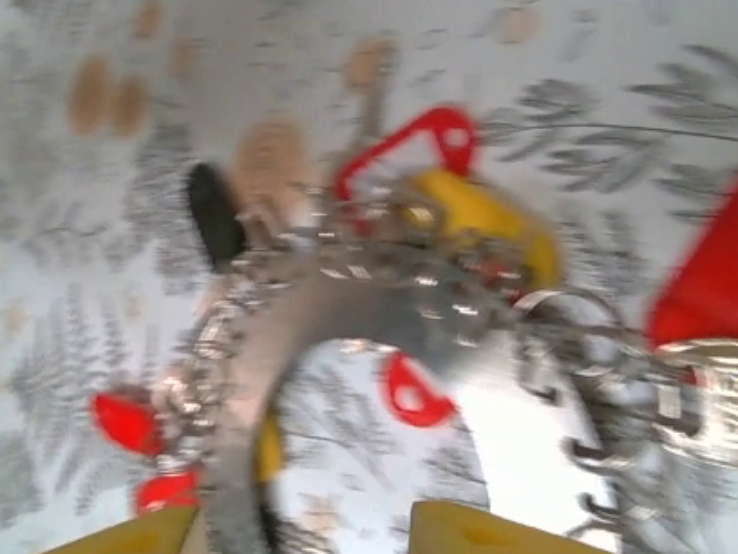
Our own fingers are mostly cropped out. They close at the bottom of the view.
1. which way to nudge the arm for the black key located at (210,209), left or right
left
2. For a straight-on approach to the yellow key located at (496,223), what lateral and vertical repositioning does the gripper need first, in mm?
49 to the right, 7 up
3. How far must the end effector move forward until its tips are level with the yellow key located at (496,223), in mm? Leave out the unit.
94
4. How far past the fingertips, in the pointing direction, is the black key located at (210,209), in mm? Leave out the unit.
175
